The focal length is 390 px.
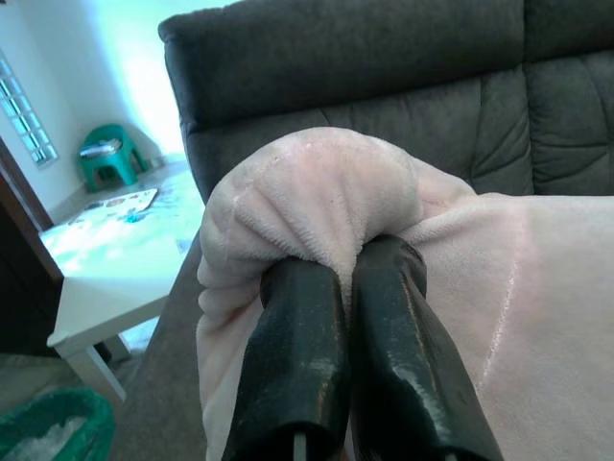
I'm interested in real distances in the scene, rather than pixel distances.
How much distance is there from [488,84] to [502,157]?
0.147 metres

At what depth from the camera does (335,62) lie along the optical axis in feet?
2.248

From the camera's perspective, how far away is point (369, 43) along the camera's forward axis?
68.1cm

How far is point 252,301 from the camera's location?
0.108 m

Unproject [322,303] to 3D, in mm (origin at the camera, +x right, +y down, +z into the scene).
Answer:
(2, 13, 67)

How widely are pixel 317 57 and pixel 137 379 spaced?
56.8 cm

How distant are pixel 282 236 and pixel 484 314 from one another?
0.205 feet

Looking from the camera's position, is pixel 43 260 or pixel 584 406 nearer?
pixel 584 406

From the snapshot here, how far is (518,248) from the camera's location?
0.363 ft

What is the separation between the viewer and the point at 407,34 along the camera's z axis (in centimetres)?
68.5

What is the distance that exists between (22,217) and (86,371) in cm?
44.7

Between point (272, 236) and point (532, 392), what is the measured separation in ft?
0.247

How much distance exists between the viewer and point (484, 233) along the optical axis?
0.372 feet

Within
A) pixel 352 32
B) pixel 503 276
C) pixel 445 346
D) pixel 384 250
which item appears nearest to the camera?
pixel 445 346

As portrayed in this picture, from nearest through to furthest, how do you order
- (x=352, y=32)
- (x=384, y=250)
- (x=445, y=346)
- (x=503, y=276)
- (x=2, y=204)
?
(x=445, y=346) < (x=384, y=250) < (x=503, y=276) < (x=352, y=32) < (x=2, y=204)

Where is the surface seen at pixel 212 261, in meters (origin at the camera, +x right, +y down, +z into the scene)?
(-0.024, 0.009, 0.094)

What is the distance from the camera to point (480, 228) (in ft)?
0.375

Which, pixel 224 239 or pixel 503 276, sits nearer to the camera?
pixel 224 239

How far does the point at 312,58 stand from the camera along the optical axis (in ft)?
2.224

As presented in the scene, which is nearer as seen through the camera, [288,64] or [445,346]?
[445,346]

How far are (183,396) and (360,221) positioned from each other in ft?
1.246

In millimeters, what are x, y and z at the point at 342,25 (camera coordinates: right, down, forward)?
(58, -348, 672)

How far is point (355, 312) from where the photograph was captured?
71 millimetres
